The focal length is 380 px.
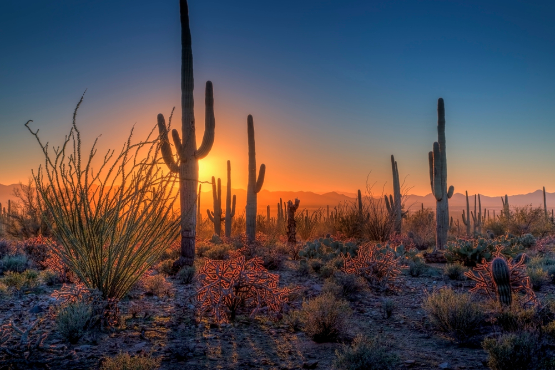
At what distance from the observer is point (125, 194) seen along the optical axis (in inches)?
227

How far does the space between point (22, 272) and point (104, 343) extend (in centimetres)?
553

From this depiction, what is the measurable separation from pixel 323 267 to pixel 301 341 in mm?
4200

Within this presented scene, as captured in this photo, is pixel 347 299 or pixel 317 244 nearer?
pixel 347 299

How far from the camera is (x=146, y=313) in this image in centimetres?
592

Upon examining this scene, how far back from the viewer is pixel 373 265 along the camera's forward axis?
808 cm

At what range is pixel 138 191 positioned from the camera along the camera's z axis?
5.55 m

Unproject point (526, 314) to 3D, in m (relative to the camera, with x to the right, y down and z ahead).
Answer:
(3.21, 1.66, 4.95)

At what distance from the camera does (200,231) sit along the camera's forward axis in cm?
2047

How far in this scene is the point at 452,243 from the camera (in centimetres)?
1091

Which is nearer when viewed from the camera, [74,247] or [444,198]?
[74,247]

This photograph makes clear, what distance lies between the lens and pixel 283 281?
866 cm

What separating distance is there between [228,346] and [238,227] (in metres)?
19.5

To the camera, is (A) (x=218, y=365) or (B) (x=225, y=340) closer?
(A) (x=218, y=365)

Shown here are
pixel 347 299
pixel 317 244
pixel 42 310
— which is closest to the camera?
pixel 42 310

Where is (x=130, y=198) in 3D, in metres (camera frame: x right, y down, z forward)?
(-2.15, 0.19, 5.62)

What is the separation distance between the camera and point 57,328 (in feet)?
15.2

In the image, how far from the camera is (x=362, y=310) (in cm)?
652

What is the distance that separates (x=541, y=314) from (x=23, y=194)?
25042mm

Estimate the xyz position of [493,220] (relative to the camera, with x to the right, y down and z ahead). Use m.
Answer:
(13.86, 2.28, 24.72)

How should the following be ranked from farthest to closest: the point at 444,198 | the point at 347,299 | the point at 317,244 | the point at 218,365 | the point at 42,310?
the point at 444,198, the point at 317,244, the point at 347,299, the point at 42,310, the point at 218,365

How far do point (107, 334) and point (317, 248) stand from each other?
6.99 metres

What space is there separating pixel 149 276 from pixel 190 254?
2.19m
